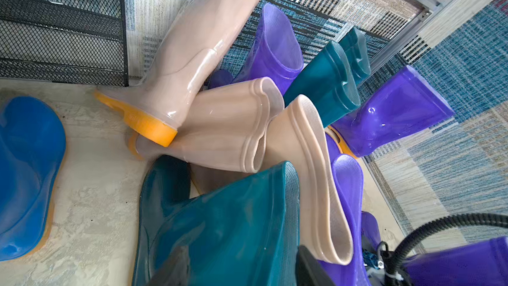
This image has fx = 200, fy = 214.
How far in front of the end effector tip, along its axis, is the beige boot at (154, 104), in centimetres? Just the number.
21.1
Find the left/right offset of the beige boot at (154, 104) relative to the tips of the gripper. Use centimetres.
left: 12.6
